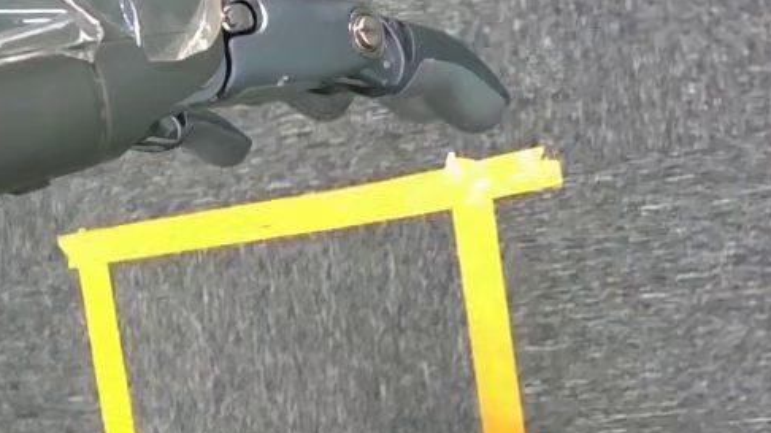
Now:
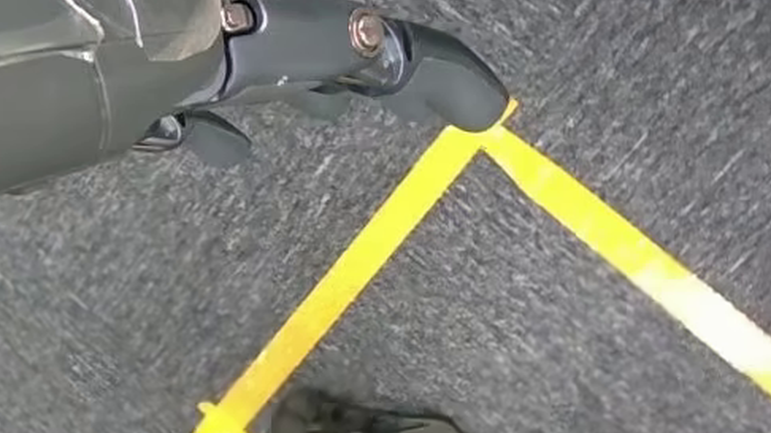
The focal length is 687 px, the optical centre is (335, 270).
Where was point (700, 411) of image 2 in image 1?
out of view
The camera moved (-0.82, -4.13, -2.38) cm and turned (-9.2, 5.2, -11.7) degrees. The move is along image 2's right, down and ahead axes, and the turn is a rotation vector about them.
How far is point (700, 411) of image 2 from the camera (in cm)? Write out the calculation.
Match in image 1: out of view, so can't triangulate
Depth by eye ≈ 52.0 cm
